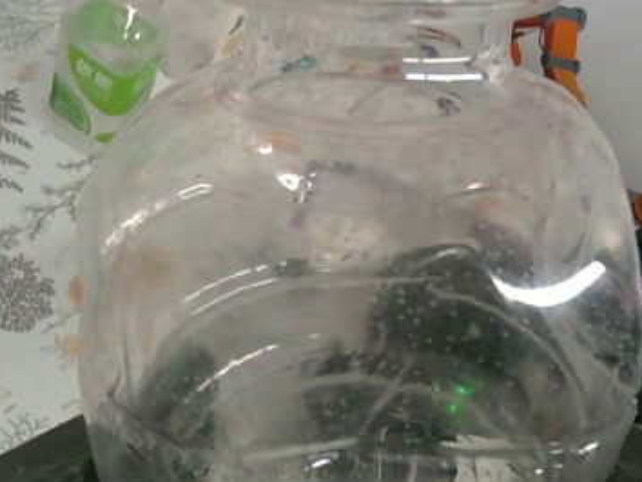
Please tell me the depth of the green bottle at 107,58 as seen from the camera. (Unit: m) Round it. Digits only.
0.46
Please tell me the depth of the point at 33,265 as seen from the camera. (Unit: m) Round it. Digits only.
0.47
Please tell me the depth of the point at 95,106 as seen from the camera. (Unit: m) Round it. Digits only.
0.48
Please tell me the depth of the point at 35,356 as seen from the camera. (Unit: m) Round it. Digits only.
0.44
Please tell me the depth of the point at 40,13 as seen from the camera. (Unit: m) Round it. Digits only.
0.58
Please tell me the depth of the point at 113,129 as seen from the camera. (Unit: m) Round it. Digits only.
0.51
